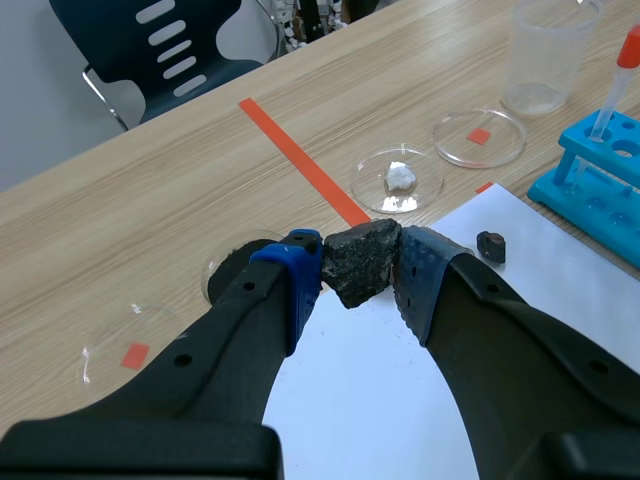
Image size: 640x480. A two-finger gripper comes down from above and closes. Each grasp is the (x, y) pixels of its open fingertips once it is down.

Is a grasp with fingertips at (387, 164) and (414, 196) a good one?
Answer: Yes

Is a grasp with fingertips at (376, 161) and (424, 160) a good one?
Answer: No

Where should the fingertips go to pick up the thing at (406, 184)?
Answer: [[375, 180], [426, 178]]

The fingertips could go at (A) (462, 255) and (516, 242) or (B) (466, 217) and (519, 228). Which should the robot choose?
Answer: A

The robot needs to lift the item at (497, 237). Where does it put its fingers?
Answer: [[464, 254], [515, 249]]

